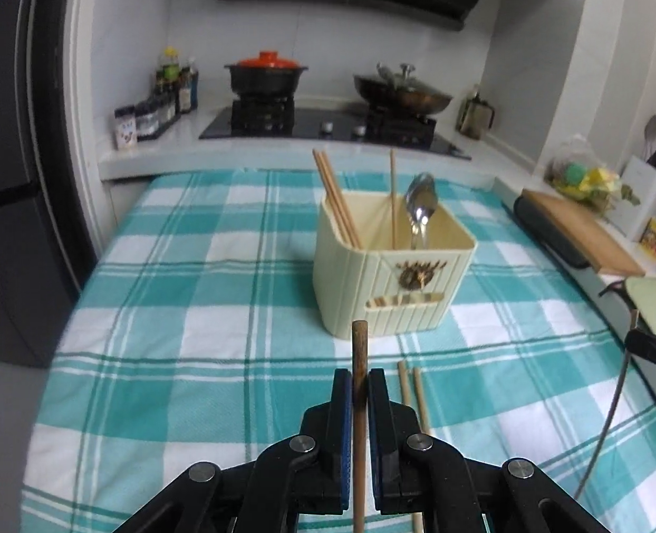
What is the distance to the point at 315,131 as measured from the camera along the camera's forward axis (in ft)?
2.72

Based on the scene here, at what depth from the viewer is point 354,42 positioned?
101.1 cm

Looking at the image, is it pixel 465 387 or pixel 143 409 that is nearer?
pixel 143 409

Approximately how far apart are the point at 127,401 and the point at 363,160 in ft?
2.18

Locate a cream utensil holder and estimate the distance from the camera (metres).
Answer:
[391,273], 0.314 metres

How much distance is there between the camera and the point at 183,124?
85.6 cm

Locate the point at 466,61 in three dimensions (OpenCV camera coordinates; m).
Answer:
(0.546, -0.868, 1.067)

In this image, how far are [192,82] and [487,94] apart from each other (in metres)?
1.13

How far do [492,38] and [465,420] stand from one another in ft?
4.68

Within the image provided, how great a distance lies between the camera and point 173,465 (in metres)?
0.23

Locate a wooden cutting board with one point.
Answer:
(582, 226)

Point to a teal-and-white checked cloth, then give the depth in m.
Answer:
(200,289), 0.404 m

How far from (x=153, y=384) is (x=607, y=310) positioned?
0.70m

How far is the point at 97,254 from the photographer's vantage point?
2.251ft

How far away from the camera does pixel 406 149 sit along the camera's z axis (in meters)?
0.82

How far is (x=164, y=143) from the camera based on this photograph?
0.71 metres

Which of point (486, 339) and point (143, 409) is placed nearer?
point (143, 409)

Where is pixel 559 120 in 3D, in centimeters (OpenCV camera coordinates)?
(71.0, -48.5, 76.0)

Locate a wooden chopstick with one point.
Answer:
(358, 452)

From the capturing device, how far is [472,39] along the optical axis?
100.3 cm

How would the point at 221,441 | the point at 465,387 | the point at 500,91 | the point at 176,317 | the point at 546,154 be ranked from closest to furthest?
1. the point at 221,441
2. the point at 465,387
3. the point at 176,317
4. the point at 546,154
5. the point at 500,91
